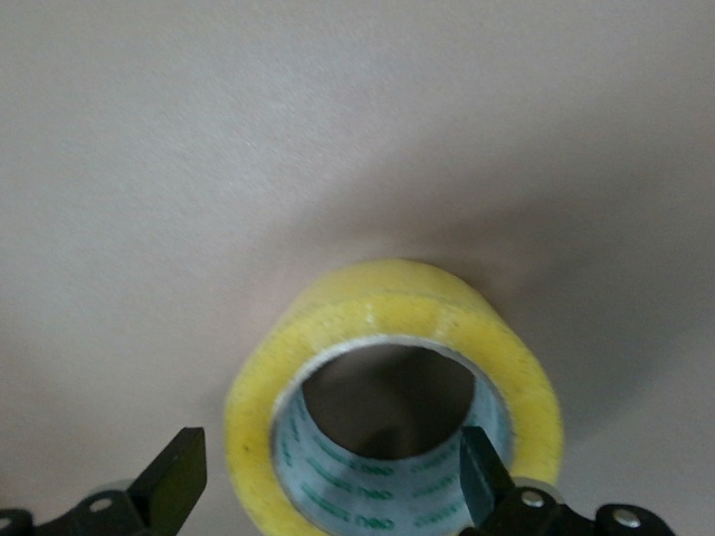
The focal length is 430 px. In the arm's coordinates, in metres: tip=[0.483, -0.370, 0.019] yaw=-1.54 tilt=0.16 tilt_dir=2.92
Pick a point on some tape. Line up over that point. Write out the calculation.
Tape: at (302, 485)
Going straight down, the gripper lands at: (338, 407)
Offset right in the picture ≈ -0.010 m
Offset up in the picture ≈ -0.007 m
Picture right, in the arm's axes = (cos(yaw), sin(yaw)) = (cos(-1.54), sin(-1.54)) = (0.031, -1.000)
Picture up, in the arm's axes = (-sin(yaw), cos(yaw)) = (1.000, 0.031)
Move = offset right × picture right + offset up × picture up = -0.010 × (0.031, -1.000) + (-0.007) × (1.000, 0.031) = (-0.007, 0.010) m
Target = tip + move = (0.483, -0.370) + (-0.007, 0.010) = (0.476, -0.360) m
Distance to move = √((-0.007)² + 0.010²) = 0.012 m
Lined up before the move (within 0.02 m)? 0.012 < 0.02, so yes
